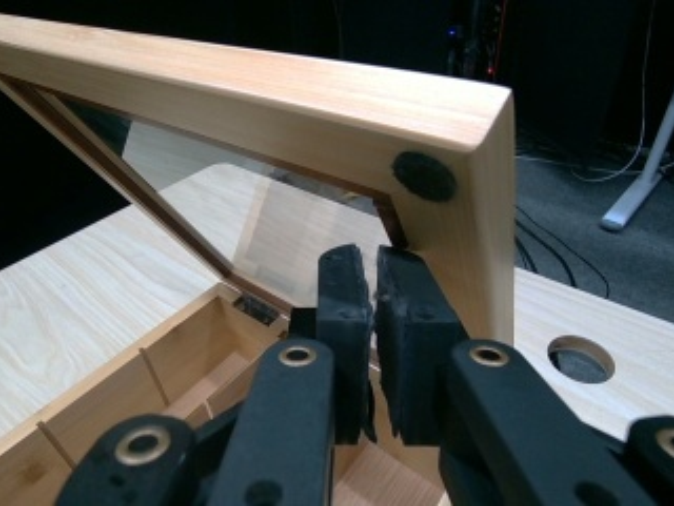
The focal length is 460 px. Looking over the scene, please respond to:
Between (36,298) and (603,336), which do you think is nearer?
(603,336)

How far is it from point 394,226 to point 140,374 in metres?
0.277

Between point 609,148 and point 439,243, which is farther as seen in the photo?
point 609,148

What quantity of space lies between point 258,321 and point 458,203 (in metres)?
0.267

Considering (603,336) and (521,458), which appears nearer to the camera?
(521,458)

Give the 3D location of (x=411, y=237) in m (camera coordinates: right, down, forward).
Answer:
(0.016, -0.003, 0.098)

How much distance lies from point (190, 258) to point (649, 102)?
209.9cm

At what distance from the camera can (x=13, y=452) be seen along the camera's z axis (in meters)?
0.257

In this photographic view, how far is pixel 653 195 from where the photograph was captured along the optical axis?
5.742 feet

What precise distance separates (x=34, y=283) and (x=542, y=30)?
6.542 feet

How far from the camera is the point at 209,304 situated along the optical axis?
0.341 metres

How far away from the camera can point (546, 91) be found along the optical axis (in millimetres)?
1925

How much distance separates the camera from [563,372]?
390mm

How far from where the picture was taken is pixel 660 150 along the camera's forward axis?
1.683 m

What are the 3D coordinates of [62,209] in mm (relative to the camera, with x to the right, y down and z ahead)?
(-644, -101, 1054)

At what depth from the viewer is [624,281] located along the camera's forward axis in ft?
4.528

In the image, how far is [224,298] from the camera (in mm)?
342
